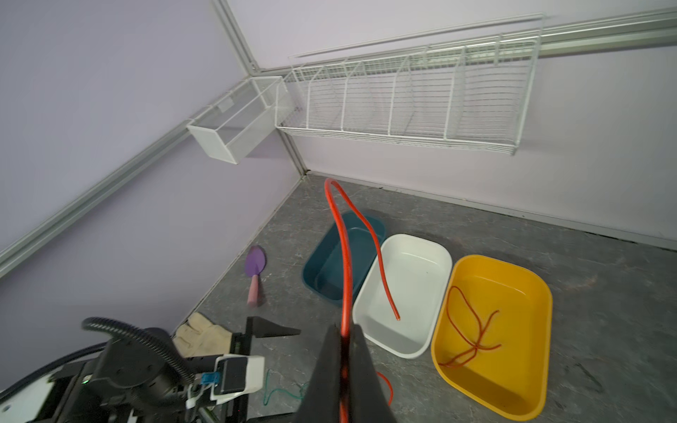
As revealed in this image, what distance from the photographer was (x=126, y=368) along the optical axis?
247 millimetres

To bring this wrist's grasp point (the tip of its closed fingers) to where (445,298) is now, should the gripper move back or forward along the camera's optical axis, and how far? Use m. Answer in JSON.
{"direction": "forward", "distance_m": 0.376}

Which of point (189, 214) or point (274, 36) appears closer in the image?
point (274, 36)

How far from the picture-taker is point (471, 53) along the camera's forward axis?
43.8 cm

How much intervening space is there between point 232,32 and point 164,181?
1.483 ft

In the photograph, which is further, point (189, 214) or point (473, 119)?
point (189, 214)

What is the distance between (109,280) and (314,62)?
0.741m

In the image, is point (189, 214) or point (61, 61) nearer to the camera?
point (61, 61)

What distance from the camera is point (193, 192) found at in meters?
0.714

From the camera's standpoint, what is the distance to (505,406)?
1.299 ft

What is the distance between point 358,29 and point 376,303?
590mm

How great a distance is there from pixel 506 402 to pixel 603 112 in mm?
501

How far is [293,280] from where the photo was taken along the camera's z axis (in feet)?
2.262

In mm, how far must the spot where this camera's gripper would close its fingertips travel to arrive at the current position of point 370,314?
506

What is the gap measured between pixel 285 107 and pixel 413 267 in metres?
0.576

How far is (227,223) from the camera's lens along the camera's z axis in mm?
824

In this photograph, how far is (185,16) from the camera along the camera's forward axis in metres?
0.620

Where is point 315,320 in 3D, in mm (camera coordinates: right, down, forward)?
(-68, 275, 593)

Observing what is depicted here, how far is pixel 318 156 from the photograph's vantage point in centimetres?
95.2

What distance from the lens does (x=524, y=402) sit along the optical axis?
38.8 centimetres

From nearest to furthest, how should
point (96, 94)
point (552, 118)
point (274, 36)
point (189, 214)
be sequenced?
1. point (552, 118)
2. point (96, 94)
3. point (274, 36)
4. point (189, 214)

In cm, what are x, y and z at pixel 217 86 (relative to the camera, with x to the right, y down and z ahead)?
(-37.8, -33.0, 71.3)

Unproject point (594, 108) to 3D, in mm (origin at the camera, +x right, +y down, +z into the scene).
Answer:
(450, -158, 423)

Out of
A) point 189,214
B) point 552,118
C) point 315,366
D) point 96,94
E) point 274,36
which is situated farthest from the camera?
point 189,214

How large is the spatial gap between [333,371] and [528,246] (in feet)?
2.155

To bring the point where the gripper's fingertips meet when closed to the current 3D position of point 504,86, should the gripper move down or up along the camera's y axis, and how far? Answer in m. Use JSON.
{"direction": "up", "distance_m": 0.264}

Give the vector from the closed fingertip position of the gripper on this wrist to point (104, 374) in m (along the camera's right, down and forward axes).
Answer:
(-0.240, 0.112, 0.146)
